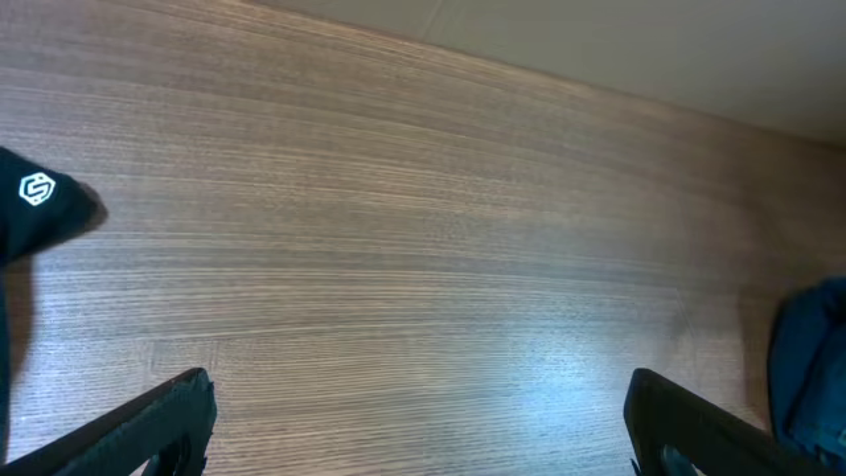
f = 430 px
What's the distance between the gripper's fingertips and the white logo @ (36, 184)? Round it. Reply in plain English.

The gap between the jaw tips and the white logo @ (36, 184) is about 0.29 metres.

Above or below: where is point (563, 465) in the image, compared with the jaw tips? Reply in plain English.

In the image, point (563, 465) is below the jaw tips.

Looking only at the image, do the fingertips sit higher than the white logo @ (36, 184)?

No.

